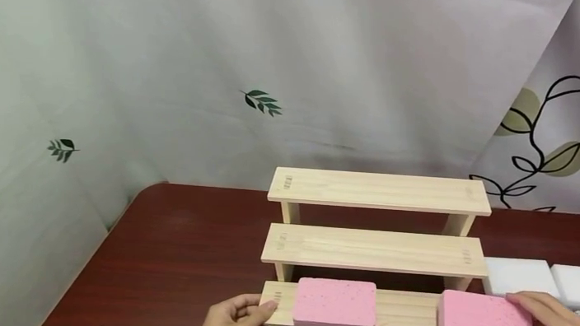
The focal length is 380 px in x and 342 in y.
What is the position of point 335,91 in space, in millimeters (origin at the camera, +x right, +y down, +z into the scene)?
(68, -116, 563)

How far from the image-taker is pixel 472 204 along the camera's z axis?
0.477 meters

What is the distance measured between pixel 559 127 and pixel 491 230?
0.734 feet

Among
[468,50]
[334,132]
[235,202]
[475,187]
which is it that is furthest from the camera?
[235,202]

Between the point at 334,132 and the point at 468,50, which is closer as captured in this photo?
the point at 468,50

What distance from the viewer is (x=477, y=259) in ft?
1.548

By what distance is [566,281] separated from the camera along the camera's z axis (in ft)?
1.666

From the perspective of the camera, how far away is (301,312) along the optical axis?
0.475m

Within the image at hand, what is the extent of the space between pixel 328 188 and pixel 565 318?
32.7 cm

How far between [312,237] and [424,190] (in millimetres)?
173

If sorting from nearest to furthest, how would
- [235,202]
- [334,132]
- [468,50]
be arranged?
1. [468,50]
2. [334,132]
3. [235,202]

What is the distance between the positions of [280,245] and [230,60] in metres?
0.297

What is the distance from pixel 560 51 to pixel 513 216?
0.343 meters

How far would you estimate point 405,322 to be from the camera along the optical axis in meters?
0.462

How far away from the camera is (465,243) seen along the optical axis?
48.9 cm

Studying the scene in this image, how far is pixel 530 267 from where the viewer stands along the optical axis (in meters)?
0.540

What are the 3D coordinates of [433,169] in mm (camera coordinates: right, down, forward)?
(249, 13, 634)

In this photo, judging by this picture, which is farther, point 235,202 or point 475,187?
point 235,202

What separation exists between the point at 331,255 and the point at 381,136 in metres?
0.234

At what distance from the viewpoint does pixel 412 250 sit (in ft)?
1.598

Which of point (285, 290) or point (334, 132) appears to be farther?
point (334, 132)

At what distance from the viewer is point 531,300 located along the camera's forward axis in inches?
15.62

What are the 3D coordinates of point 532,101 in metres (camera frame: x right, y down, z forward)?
(0.350, -0.100, 0.513)
